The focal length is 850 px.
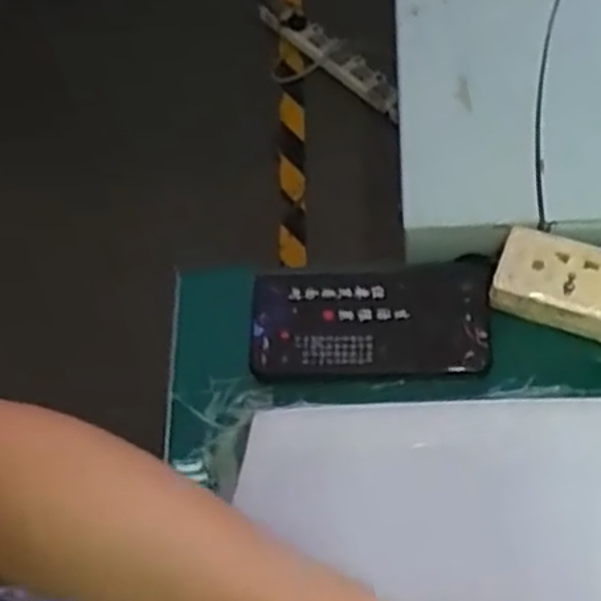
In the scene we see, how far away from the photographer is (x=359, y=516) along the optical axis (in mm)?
539

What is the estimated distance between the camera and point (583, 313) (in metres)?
0.518

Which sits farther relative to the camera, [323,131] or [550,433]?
[323,131]

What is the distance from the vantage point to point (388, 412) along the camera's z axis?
21.08 inches

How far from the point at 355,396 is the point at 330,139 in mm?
1228

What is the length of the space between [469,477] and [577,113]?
504 mm

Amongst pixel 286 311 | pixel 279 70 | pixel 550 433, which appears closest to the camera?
pixel 550 433

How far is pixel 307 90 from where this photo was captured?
1676 mm

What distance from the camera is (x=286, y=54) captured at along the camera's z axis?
1.730 m

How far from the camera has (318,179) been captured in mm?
1777

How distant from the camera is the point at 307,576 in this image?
383 millimetres

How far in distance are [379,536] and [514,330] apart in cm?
16.0

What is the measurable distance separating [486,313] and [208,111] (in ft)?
4.025

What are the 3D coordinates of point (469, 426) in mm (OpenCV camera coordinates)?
(107, 80, 529)

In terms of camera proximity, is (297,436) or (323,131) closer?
(297,436)

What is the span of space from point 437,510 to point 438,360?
9.6 cm

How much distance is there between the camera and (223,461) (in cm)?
53.2

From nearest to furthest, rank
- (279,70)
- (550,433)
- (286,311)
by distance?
(550,433) → (286,311) → (279,70)

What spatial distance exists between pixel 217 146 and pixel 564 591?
1.312m

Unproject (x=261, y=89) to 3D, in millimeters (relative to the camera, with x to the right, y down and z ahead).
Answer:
(-78, -436, 1777)

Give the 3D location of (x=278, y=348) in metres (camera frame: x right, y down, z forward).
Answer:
(-0.014, 0.032, 0.556)

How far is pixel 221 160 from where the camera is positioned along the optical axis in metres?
1.694
